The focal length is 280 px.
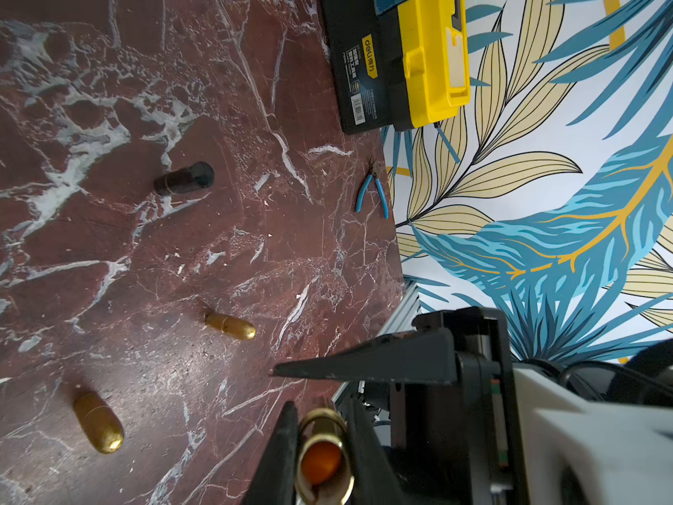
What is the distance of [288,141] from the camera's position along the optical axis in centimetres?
40.5

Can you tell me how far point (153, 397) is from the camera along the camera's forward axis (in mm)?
266

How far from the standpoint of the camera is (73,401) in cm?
21.8

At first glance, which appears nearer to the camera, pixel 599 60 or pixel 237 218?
pixel 237 218

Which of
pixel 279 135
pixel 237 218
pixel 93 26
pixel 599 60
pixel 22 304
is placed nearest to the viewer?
pixel 22 304

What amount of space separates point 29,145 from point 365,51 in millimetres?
420

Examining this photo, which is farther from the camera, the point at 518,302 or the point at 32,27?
the point at 518,302

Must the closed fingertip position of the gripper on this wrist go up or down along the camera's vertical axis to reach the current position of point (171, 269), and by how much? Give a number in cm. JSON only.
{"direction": "up", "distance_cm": 3.4}

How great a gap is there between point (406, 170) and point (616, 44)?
14.48 inches

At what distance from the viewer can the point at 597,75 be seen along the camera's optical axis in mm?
463

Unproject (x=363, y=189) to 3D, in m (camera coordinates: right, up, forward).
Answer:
(0.051, 0.117, 0.559)

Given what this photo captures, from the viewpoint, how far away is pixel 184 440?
11.46 inches

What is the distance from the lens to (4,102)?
0.185 meters

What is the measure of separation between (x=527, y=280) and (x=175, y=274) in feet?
2.220

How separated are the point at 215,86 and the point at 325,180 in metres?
0.212

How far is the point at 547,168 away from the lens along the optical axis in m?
0.540

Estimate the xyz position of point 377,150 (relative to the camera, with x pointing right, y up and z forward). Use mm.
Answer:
(86, 205, 613)

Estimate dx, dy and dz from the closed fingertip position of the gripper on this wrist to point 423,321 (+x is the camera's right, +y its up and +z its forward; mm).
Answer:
(58, 10, 83)

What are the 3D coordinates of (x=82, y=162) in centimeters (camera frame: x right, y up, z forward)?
(-20.8, 6.9, 21.9)

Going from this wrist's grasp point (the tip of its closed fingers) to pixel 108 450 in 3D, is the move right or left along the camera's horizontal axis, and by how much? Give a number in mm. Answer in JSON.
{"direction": "left", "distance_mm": 149}

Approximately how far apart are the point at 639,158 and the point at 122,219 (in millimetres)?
719

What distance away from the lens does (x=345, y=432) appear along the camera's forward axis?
83mm

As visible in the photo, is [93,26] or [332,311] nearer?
[93,26]

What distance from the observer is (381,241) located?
0.638 metres

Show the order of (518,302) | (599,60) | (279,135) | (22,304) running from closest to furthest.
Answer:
1. (22,304)
2. (279,135)
3. (599,60)
4. (518,302)

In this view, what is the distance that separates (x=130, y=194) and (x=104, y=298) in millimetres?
89

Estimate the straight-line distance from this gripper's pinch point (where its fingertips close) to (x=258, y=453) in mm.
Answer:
352
